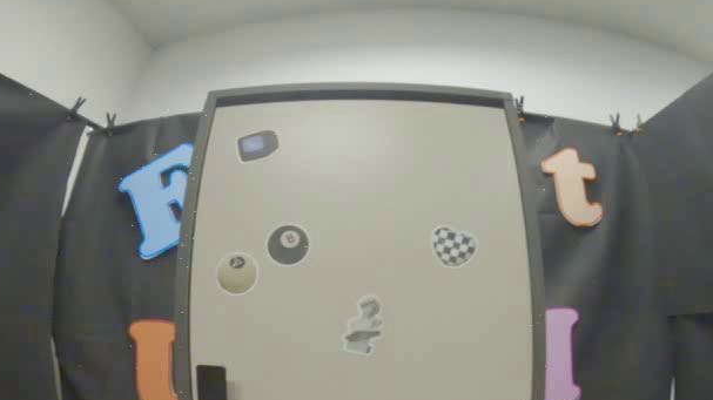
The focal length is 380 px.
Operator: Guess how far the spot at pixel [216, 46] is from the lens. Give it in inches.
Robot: ~69 in
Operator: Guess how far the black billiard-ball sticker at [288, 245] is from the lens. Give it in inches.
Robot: ~15 in
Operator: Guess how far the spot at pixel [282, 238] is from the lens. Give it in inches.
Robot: ~15 in
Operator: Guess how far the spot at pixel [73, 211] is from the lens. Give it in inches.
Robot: ~40 in
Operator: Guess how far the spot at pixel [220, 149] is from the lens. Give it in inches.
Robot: ~17 in
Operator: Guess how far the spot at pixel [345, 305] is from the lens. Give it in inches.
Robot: ~14 in
